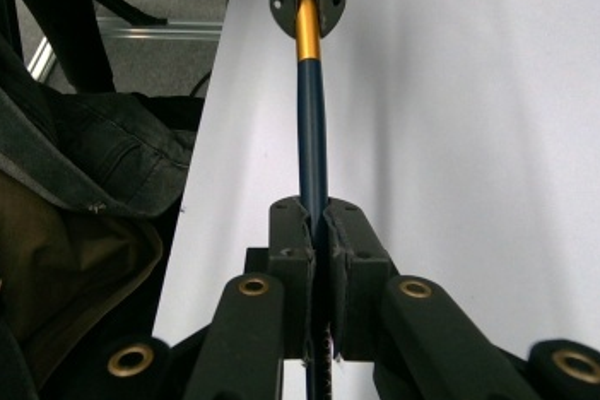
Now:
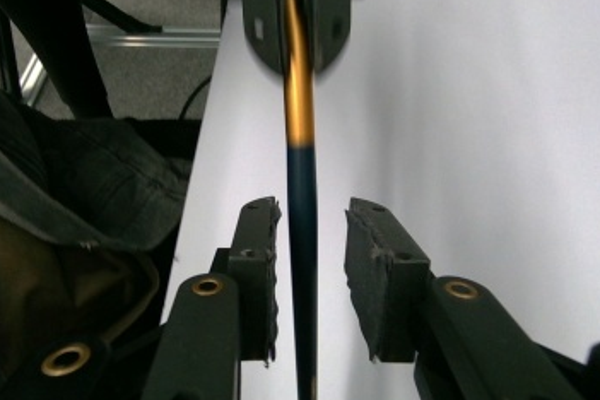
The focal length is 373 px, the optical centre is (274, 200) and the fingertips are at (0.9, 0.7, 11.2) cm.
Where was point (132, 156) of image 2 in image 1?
[138, 127]
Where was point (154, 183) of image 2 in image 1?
[159, 153]
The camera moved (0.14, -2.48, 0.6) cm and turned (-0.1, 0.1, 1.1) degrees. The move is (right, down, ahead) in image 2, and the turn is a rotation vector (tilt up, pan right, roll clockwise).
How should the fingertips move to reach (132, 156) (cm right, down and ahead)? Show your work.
Same point in image 1: (138, 127)
Lens distortion: small
With the camera's turn undone = (138, 127) rotated by (0.1, -0.1, -1.1) degrees = (136, 129)
Parallax in y = 129 - 156 = -27 px
Pixels from centre = 129 - 200 = -71 px
Depth = (focal length * move down - pixels from centre * move ahead) / parallax = (373 * (-2.48) - (-71) * 0.6) / (-27) = (-925.04 - (-42.6)) / (-27) = -882.44 / (-27) = 32.7 cm
Right of the camera = (x - centre x) * depth / focal length = (132 - 274) * 32.7 / 373 = -12.4 cm
Down from the camera = (y - centre y) * depth / focal length = (156 - 200) * 32.7 / 373 = -3.9 cm
Offset = (right, down, depth) - fingertips = (-12.4, -3.9, 32.7) - (0.9, 0.7, 11.2) = (-13.3, -4.6, 21.5) cm
Between the fingers? no
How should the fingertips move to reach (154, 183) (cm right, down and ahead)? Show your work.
Same point in image 1: (159, 153)
Lens distortion: small
With the camera's turn undone = (159, 153) rotated by (0.1, -0.1, -1.1) degrees = (157, 155)
Parallax in y = 155 - 183 = -28 px
Pixels from centre = 155 - 200 = -45 px
Depth = (focal length * move down - pixels from centre * move ahead) / parallax = (373 * (-2.48) - (-45) * 0.6) / (-28) = (-925.04 - (-27)) / (-28) = -898.04 / (-28) = 32.1 cm
Right of the camera = (x - centre x) * depth / focal length = (154 - 274) * 32.1 / 373 = -10.3 cm
Down from the camera = (y - centre y) * depth / focal length = (183 - 200) * 32.1 / 373 = -1.5 cm
Offset = (right, down, depth) - fingertips = (-10.3, -1.5, 32.1) - (0.9, 0.7, 11.2) = (-11.2, -2.2, 20.9) cm
Between the fingers? no
